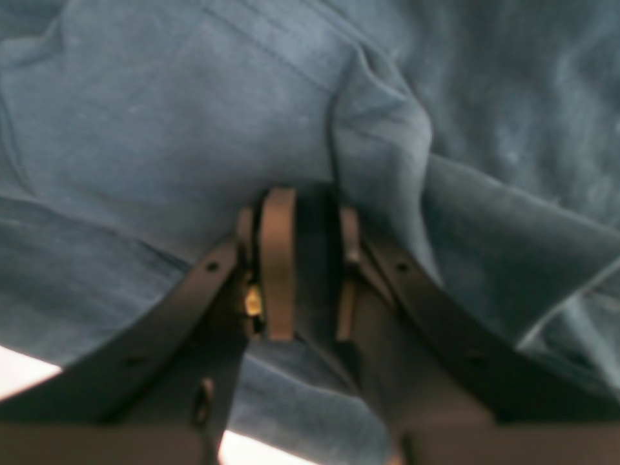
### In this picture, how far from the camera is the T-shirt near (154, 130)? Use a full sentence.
Seen from the camera, the T-shirt near (154, 130) lies at a depth of 113 millimetres.

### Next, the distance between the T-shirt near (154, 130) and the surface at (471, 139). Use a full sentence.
The segment joining the T-shirt near (154, 130) and the surface at (471, 139) has a length of 101 millimetres.

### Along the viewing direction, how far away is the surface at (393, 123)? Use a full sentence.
The camera is separated from the surface at (393, 123) by 101 millimetres.

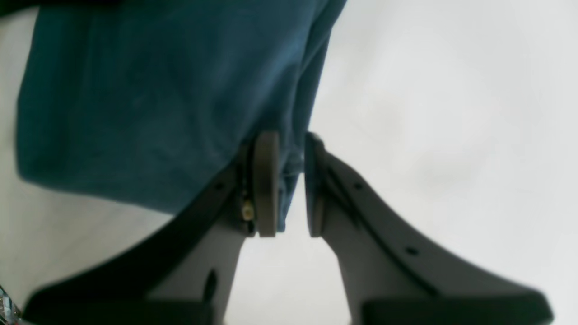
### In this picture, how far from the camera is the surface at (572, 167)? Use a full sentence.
Seen from the camera, the surface at (572, 167) lies at a depth of 173 millimetres.

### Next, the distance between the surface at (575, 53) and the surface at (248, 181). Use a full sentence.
The segment joining the surface at (575, 53) and the surface at (248, 181) has a length of 260 millimetres.

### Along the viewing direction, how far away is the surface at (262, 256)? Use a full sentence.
The camera is separated from the surface at (262, 256) by 183 millimetres.

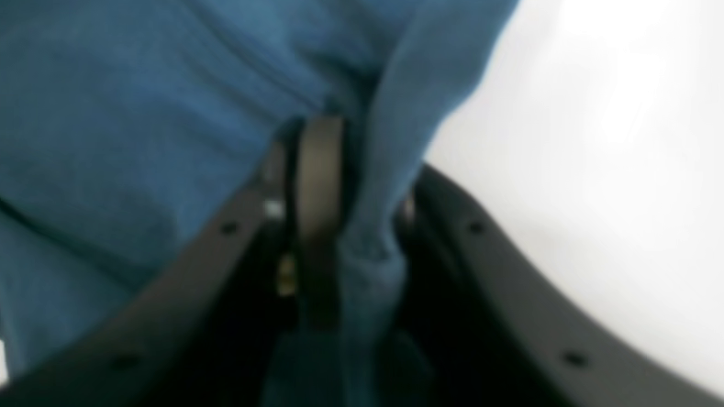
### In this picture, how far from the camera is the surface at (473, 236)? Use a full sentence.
Seen from the camera, the surface at (473, 236) lies at a depth of 83 millimetres.

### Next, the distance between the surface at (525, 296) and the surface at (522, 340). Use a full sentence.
The segment joining the surface at (525, 296) and the surface at (522, 340) has a length of 9 millimetres.

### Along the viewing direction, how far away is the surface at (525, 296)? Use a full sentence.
The camera is separated from the surface at (525, 296) by 69 millimetres.

